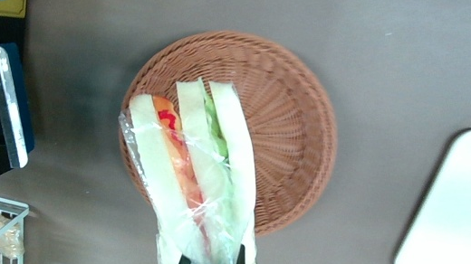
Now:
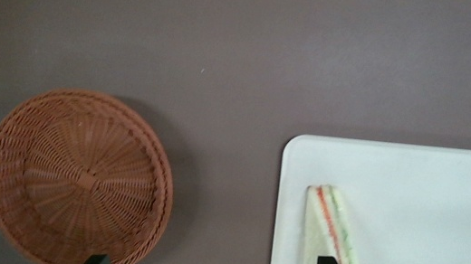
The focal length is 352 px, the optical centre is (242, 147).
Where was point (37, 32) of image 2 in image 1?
out of view
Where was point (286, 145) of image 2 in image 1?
[459, 136]
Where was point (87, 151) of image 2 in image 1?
hidden
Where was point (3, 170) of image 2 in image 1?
hidden
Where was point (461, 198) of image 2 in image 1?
out of view
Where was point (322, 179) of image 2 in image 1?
out of view
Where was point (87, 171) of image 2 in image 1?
hidden
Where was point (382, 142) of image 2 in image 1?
out of view
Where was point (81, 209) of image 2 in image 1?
hidden
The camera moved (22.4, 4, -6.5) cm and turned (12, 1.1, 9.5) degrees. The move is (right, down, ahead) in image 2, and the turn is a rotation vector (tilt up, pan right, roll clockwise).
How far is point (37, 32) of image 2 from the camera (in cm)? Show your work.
In image 1: out of view, so can't triangulate
Estimated depth ≈ 54.4 cm
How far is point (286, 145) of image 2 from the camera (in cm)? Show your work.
In image 1: (459, 136)
Lens distortion: small
Without the rotation = (459, 136) rotated by (-12, -1.1, -9.5) degrees = (452, 174)
Parallax in x = 452 − 286 = 166 px
Pixels from centre = 452 − 242 = 210 px
Depth = (focal length × move right − pixels from centre × move ahead) ÷ parallax = (352 × 22.4 − 210 × (-6.5)) ÷ 166 = (7884.8 − (-1365)) ÷ 166 = 9249.8 ÷ 166 = 55.7 cm
